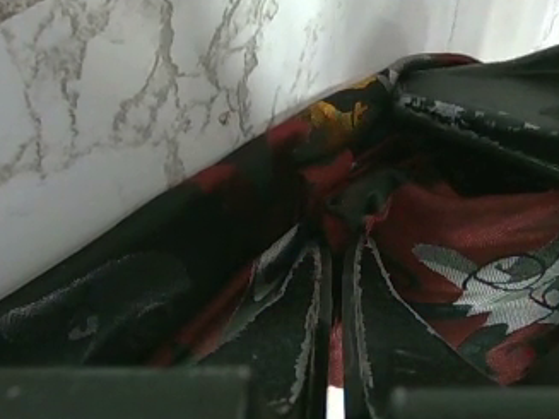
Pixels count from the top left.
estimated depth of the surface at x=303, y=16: 0.123 metres
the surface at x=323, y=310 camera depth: 0.103 metres
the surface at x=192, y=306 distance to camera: 0.129 metres
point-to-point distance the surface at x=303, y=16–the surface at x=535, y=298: 0.077 metres
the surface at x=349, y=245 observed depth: 0.137 metres
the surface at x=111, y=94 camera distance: 0.101 metres
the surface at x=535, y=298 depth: 0.140 metres
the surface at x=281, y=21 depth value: 0.119 metres
